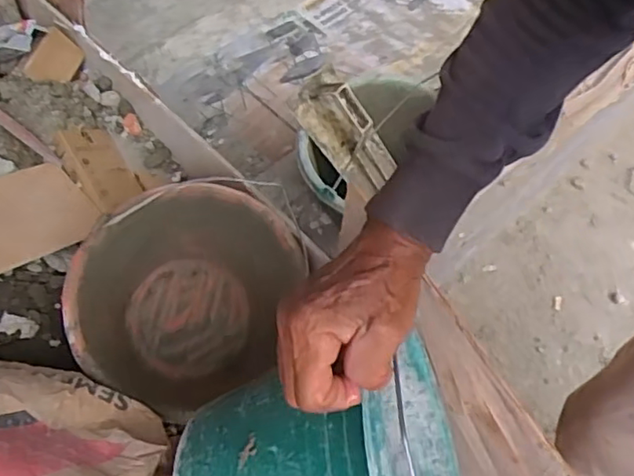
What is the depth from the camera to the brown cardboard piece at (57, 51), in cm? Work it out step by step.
Opposite edges: (64, 33), (31, 79)
True size across the view ~ 7.8 cm
Apparent size = sqrt((64 - 31)**2 + (79 - 33)**2) = 57 px
Focal length ~ 600 px
Depth = focal length * true size / apparent size = 600 * 7.8 / 57 = 82.1 cm
